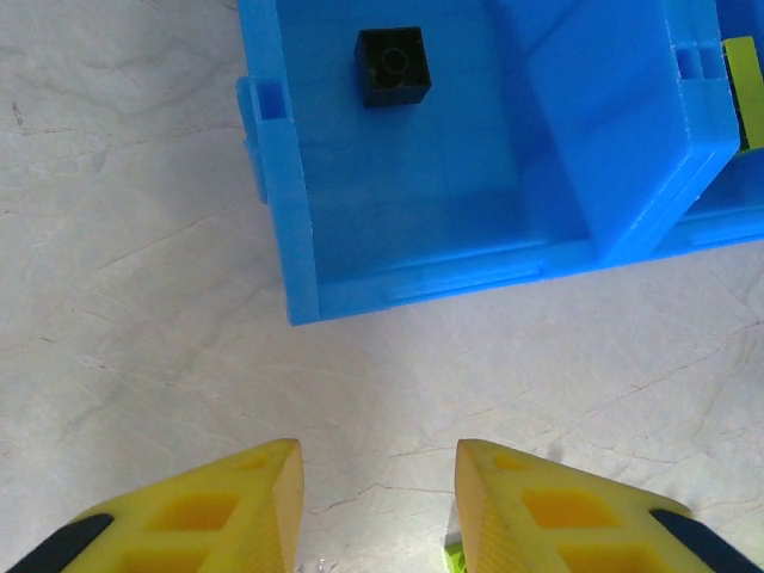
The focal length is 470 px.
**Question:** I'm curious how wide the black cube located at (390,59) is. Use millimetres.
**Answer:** 35 mm

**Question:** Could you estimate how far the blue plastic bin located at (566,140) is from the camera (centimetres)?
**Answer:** 22.3 cm

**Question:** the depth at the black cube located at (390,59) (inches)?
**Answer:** 9.3 in

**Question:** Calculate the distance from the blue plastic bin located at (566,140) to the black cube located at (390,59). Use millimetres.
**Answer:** 96 mm

